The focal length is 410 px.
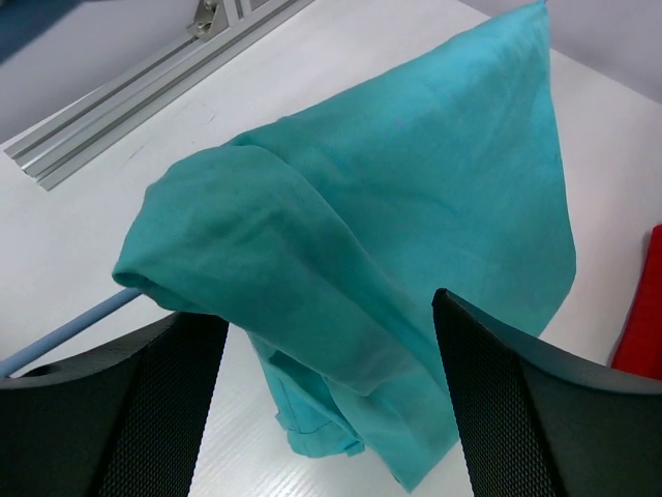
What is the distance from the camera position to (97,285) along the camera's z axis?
1.247ft

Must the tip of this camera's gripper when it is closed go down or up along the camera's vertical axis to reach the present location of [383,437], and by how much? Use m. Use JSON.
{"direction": "down", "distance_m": 0.079}

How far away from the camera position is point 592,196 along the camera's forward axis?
0.417m

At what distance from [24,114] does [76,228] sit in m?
0.186

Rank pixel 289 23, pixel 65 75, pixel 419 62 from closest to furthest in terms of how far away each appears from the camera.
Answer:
pixel 419 62, pixel 65 75, pixel 289 23

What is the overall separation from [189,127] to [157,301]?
420 millimetres

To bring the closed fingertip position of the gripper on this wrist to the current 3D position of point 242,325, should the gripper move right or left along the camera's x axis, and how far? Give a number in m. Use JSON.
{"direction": "left", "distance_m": 0.025}

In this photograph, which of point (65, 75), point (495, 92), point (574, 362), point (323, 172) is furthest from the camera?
point (65, 75)

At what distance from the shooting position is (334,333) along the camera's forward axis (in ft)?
0.466

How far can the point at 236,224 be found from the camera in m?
0.111

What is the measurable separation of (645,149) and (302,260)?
49.0 cm

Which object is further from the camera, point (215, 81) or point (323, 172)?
point (215, 81)

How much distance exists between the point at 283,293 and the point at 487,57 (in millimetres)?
167

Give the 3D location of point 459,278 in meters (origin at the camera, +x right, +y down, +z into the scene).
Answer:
(0.069, 0.015, 0.223)

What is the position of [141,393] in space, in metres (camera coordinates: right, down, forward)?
(-0.041, 0.030, 0.085)

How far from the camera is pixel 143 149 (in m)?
0.456

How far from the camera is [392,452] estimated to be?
22.2 cm

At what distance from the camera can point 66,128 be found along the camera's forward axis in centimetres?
42.6

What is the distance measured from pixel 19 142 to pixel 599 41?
2.218ft

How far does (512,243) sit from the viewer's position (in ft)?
0.859

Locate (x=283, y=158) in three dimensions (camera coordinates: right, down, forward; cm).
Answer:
(-1.7, -3.0, 13.2)

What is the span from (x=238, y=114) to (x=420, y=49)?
254 millimetres

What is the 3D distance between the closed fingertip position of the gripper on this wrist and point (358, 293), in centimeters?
1.0

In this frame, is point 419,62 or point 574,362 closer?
point 574,362

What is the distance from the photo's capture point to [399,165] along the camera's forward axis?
0.167 meters

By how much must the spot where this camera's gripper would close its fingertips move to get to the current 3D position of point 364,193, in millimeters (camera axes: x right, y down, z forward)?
(12, -39, 7)

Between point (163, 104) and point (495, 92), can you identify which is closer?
point (495, 92)
